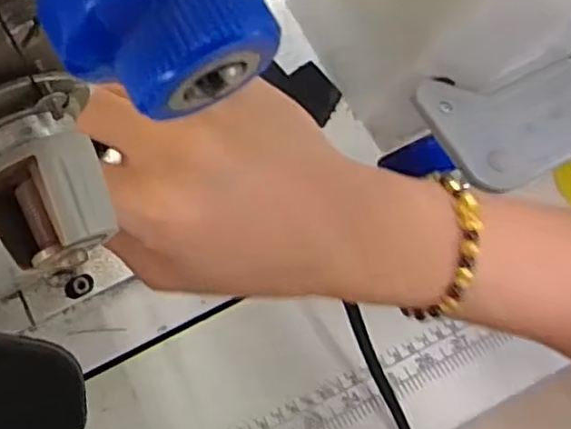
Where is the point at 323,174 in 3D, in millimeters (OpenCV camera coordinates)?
(11, -14, 226)

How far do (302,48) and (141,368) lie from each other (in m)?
0.250

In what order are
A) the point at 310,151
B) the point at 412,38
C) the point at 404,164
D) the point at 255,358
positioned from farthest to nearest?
the point at 404,164 > the point at 255,358 > the point at 412,38 > the point at 310,151

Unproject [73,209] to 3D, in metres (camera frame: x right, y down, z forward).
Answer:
(-0.033, -0.001, 0.097)

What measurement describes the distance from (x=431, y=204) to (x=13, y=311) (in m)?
0.262

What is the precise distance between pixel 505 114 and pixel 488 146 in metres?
0.024

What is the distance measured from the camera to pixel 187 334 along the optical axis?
41.1 cm

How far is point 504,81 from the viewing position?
0.384m

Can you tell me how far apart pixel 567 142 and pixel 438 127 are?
67mm

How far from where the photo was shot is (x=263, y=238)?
0.210 meters

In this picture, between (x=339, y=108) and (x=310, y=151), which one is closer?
(x=310, y=151)

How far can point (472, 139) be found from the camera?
37.6cm

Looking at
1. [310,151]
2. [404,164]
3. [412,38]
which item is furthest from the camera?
[404,164]

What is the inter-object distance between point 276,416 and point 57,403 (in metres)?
0.148

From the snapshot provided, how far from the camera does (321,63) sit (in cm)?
47.9

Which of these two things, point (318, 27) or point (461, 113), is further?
point (318, 27)

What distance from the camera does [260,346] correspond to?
41.7 cm

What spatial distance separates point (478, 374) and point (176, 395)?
0.588 feet

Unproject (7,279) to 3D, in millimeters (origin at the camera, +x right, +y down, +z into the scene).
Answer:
(-169, 41, 378)

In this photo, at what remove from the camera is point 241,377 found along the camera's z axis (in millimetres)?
411

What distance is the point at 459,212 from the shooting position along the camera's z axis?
0.245 metres

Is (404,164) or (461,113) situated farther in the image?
(404,164)

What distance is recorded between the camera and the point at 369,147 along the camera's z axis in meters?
0.471
